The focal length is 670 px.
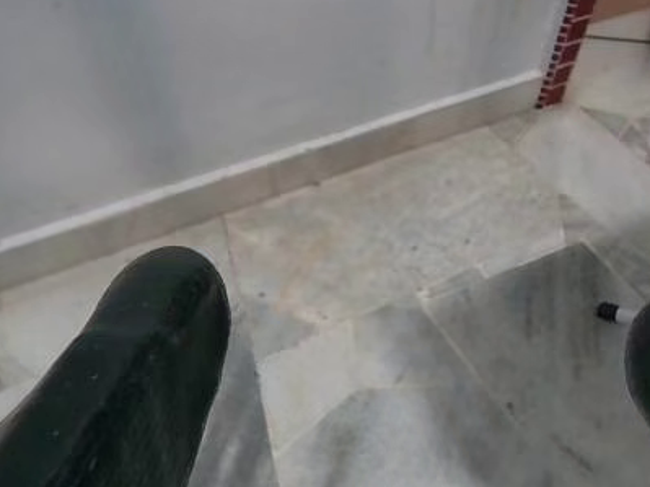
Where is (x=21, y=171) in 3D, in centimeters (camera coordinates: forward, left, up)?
(95.3, 41.1, 9.7)

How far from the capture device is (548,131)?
1.282 metres

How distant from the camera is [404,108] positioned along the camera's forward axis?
3.910ft

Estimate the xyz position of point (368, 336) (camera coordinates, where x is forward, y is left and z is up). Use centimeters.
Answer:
(99.9, -6.8, -14.1)

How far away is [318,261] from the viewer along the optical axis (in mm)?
1089

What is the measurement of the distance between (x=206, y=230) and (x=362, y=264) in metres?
0.270

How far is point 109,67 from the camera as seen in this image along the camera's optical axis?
90.6 centimetres

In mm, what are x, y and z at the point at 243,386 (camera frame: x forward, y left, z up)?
(953, 114, -205)

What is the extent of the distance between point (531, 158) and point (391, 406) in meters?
0.579

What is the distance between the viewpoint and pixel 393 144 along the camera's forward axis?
4.014ft

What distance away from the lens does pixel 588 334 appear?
0.990m

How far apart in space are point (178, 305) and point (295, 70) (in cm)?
98.5

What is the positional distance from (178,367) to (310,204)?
1092 mm

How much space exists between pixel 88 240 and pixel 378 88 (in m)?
0.528

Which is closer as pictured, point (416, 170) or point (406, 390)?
point (406, 390)

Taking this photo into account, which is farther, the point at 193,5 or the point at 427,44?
the point at 427,44

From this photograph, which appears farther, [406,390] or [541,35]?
[541,35]

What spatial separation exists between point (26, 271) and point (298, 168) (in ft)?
1.495

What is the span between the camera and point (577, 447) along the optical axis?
88.3cm

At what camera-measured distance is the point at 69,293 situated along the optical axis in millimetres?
1056

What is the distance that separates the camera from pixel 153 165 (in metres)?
1.043
